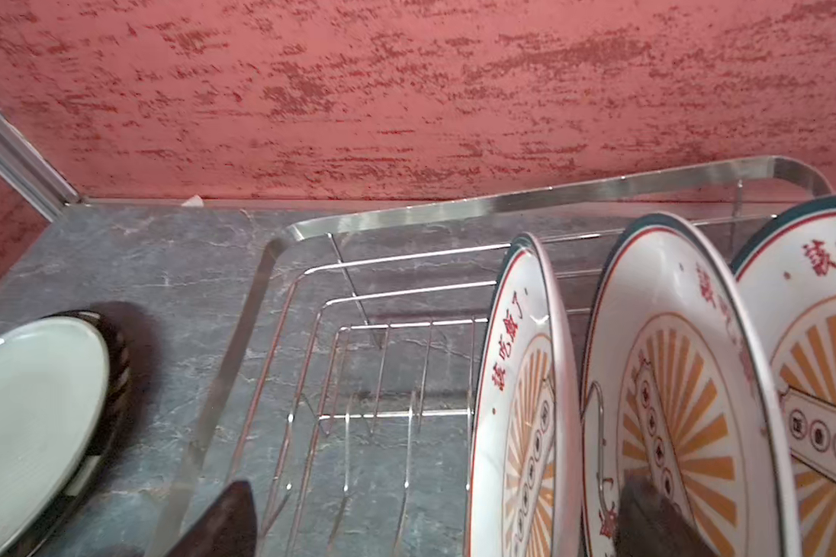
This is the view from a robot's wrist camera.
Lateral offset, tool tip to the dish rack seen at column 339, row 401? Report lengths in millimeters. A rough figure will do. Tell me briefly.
61 millimeters left or so.
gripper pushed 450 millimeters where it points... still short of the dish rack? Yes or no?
no
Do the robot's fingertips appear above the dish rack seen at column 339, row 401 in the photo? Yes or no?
No.
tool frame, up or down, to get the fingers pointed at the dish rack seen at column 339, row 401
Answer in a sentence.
You'd move down.
